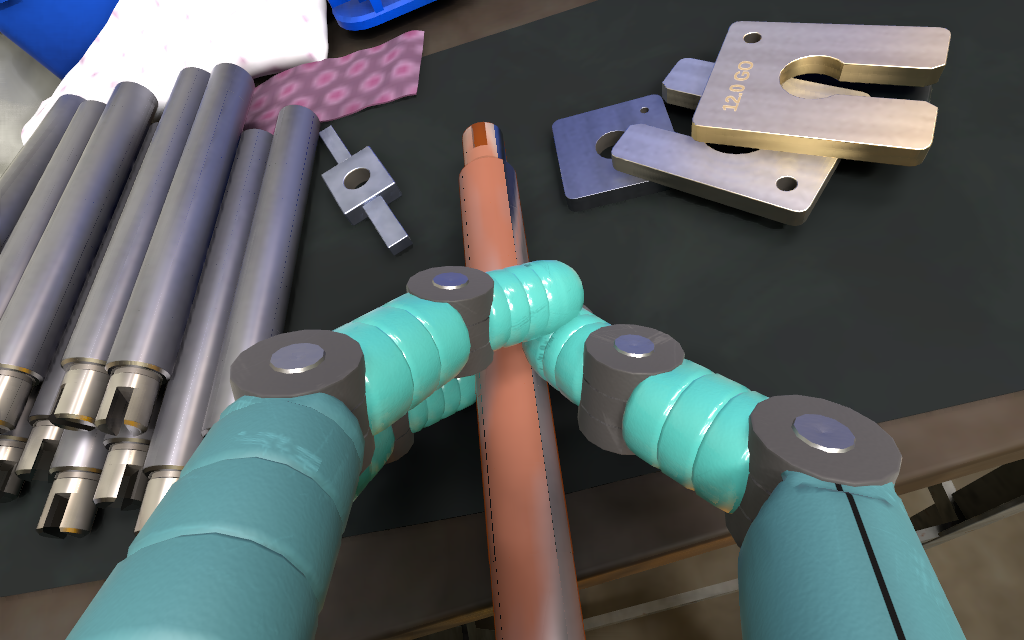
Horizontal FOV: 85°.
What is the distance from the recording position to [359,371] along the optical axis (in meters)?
0.076

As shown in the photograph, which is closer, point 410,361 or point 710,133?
point 410,361

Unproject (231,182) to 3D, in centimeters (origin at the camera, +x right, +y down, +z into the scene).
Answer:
(-10.1, -5.0, 20.2)

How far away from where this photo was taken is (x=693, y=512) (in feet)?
0.411

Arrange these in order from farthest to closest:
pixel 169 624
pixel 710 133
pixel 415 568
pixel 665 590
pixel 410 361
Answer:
pixel 665 590
pixel 710 133
pixel 415 568
pixel 410 361
pixel 169 624

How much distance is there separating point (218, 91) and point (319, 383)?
0.189 m

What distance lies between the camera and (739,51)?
16.8cm

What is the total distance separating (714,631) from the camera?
1.997 ft

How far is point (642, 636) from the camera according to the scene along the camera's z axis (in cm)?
62.3

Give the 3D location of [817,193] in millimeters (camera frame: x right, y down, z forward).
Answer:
(79, -33, 144)

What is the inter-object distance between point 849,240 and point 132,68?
0.307m

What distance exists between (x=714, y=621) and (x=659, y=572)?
0.239 feet

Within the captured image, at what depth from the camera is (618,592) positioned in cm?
65.0

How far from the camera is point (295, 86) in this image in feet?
0.814

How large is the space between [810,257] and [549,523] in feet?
0.330

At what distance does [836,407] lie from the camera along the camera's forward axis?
0.087 metres

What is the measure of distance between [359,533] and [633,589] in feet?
1.959

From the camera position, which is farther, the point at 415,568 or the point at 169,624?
the point at 415,568

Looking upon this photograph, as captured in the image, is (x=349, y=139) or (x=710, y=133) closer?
(x=710, y=133)

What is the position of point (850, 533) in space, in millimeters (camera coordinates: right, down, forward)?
(39, 24, 64)

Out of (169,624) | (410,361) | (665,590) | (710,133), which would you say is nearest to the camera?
(169,624)

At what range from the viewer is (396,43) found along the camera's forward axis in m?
0.247

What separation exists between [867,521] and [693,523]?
0.063 metres
